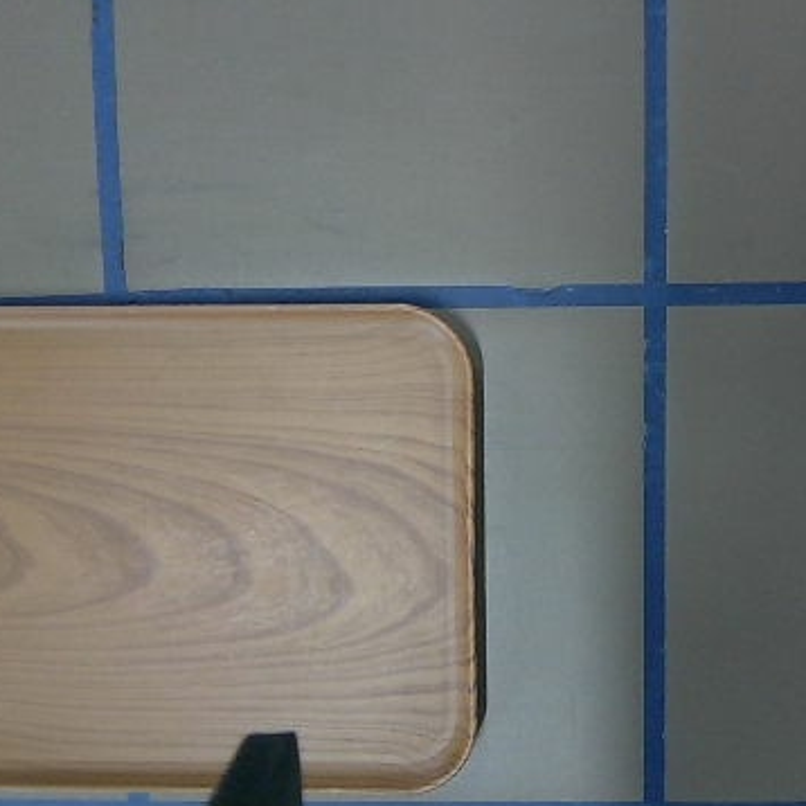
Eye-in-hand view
lateral move to align with the tray at pixel (x=115, y=541)	20.6 cm left
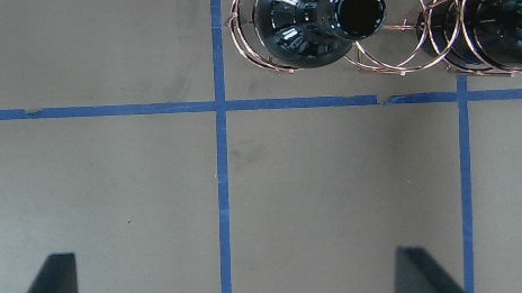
lateral move to align with the bottle at pixel (x=309, y=14)	5.8 cm right
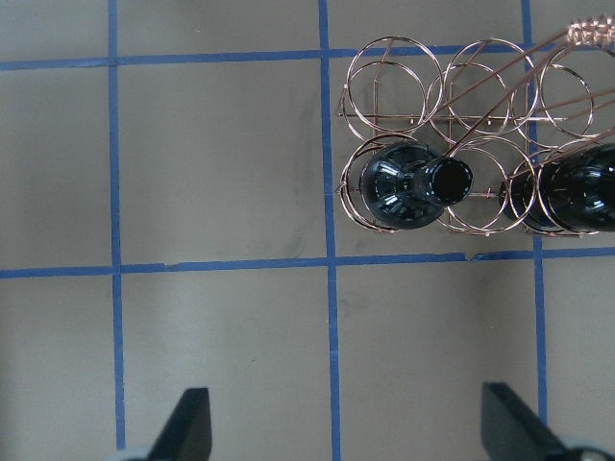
lateral move to align with the bottle at pixel (x=408, y=182)	5.7 cm right
